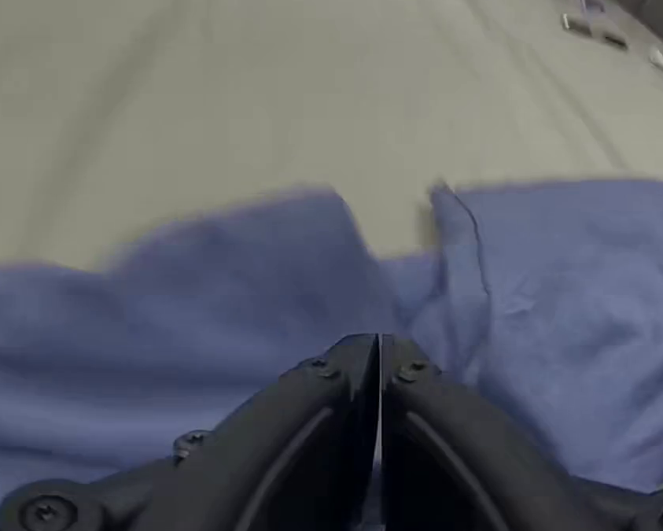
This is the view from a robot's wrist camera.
camera to the point at (540,154) distance pls
=> 10.2 in
Along the optical axis, what's the offset from the point at (267,86) to the point at (325,38)?
=> 1.8 in
I'm trying to tell which is farther from the camera, the point at (289,80) or the point at (373,235).
=> The point at (289,80)
Distance, the point at (267,86) to the point at (325,38)?
=> 3.0 in
How far from the camera would you say the point at (207,104) is?
=> 7.8 in
does the point at (638,69) exceed 9 in in distance from the camera
=> Yes
